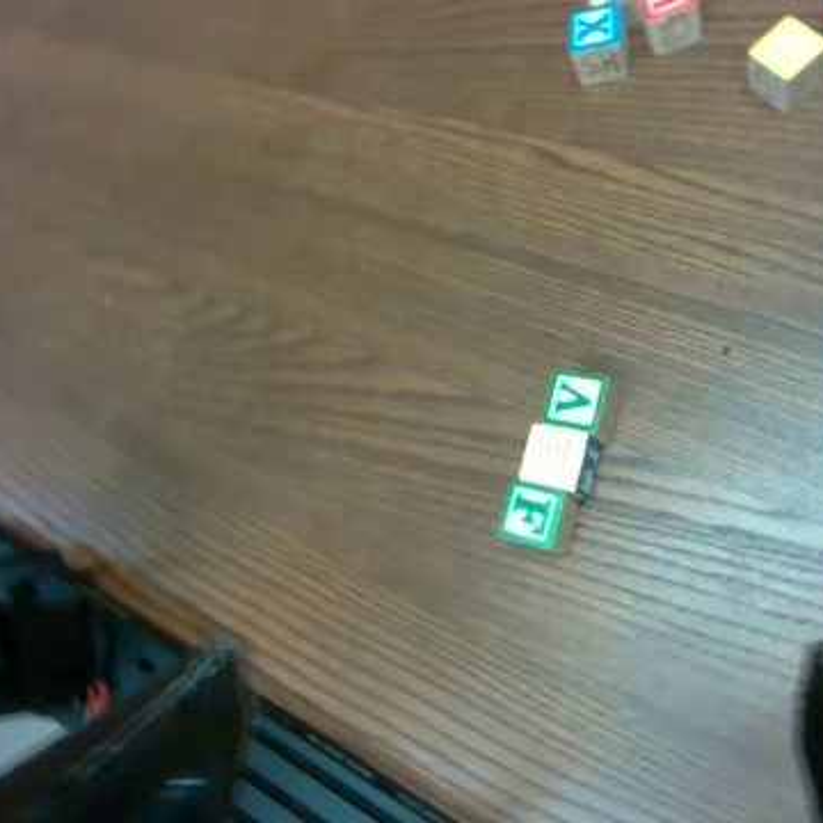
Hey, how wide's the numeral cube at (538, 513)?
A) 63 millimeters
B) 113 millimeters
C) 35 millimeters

C

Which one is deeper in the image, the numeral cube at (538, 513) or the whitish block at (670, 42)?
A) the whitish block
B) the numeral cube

A

